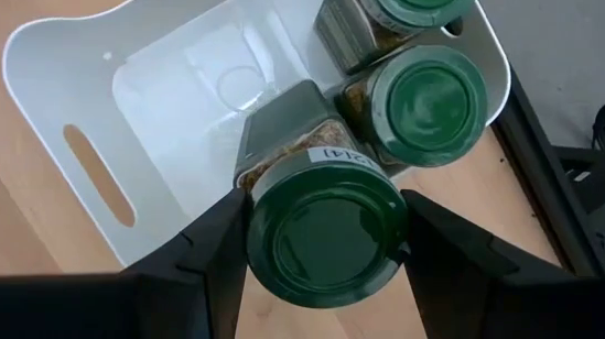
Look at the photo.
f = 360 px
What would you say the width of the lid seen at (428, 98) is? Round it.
4 cm.
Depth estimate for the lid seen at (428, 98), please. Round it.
13 cm.
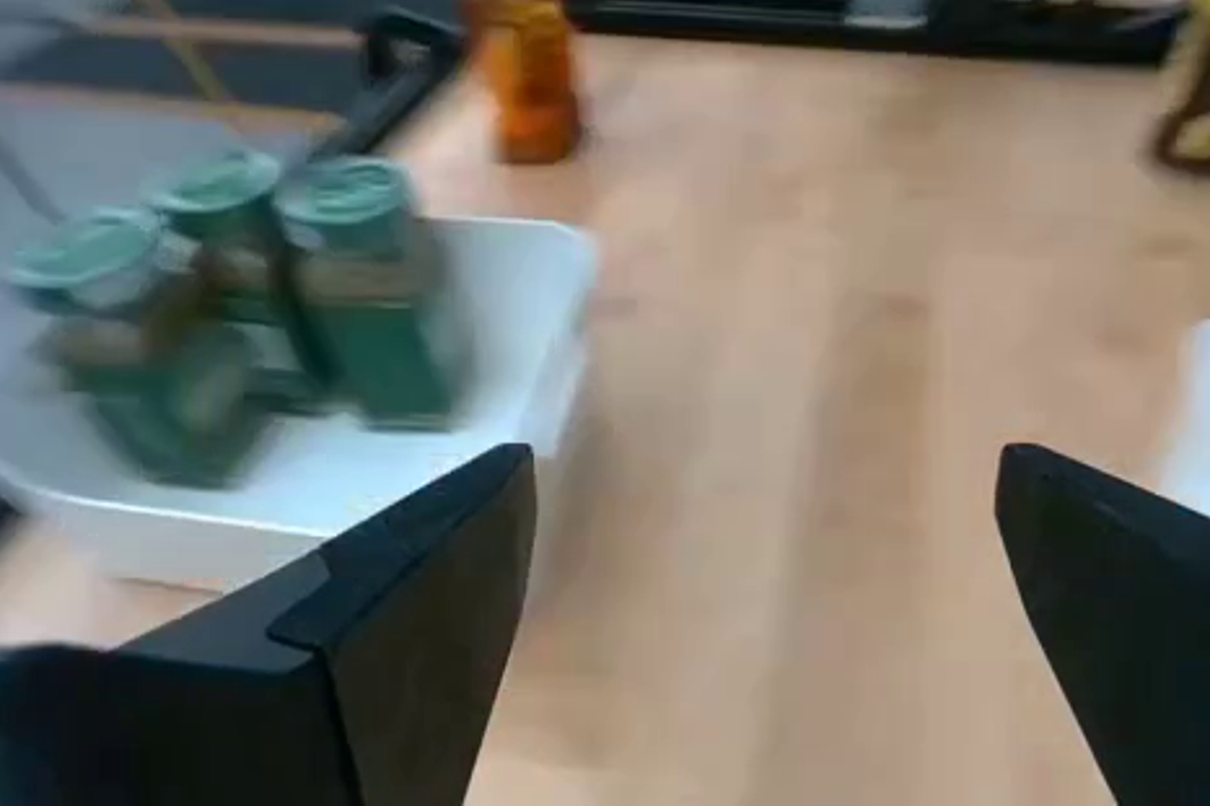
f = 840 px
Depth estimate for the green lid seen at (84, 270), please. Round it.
27 cm.
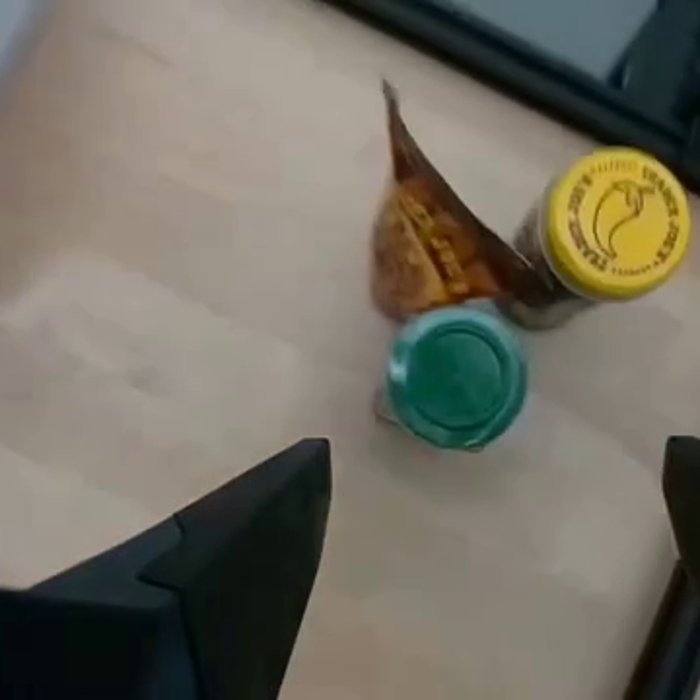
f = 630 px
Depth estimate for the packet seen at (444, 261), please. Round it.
21 cm.
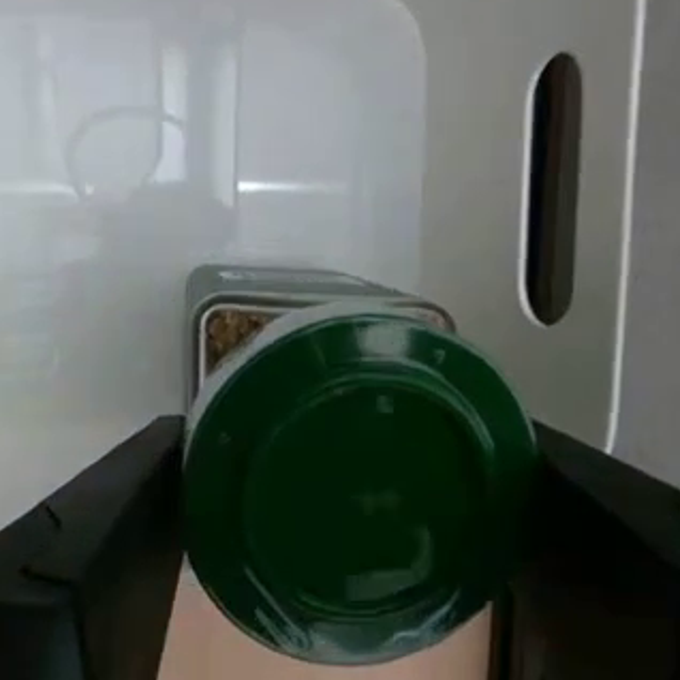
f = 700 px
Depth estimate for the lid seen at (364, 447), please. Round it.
8 cm.
